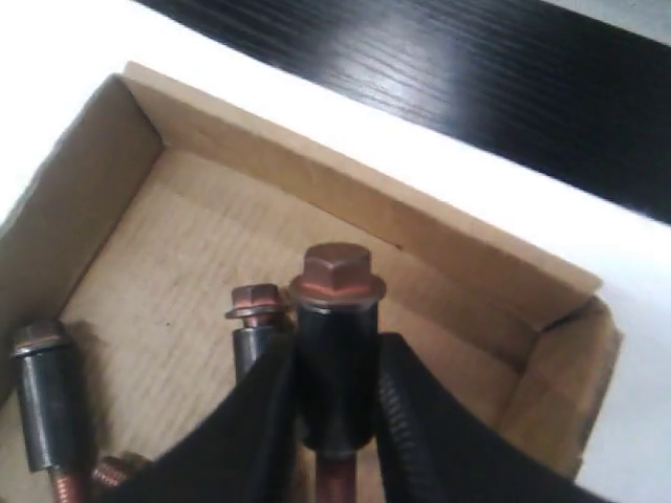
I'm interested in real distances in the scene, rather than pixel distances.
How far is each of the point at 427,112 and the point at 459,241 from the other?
2.65 inches

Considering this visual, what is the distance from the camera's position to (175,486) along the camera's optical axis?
6.2 centimetres

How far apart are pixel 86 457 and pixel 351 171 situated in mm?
123

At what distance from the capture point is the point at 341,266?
0.341 ft

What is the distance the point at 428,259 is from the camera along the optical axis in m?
0.169

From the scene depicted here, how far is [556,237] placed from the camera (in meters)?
0.176

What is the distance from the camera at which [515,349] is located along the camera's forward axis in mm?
165

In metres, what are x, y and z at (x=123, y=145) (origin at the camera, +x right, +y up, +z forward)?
(-0.074, 0.029, 0.179)

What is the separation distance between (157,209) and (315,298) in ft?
0.358

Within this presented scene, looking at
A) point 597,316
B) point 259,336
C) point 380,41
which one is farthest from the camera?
point 380,41

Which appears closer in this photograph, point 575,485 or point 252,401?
point 575,485

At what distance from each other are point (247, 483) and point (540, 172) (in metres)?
0.155

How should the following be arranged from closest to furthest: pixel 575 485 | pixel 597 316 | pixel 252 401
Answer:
pixel 575 485
pixel 252 401
pixel 597 316

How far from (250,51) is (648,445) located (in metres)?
0.194

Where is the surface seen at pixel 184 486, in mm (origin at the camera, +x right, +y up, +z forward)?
(-18, -31, 62)

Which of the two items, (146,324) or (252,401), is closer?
(252,401)

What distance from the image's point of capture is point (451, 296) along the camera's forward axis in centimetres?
17.2

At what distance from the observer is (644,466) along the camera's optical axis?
155 millimetres

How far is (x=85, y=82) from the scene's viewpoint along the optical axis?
0.207 meters

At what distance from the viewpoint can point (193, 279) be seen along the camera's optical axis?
0.599 ft

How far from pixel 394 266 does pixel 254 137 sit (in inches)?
2.53

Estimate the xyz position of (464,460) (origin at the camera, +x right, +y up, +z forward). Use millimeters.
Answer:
(17, -31, 69)

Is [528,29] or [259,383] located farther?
[528,29]
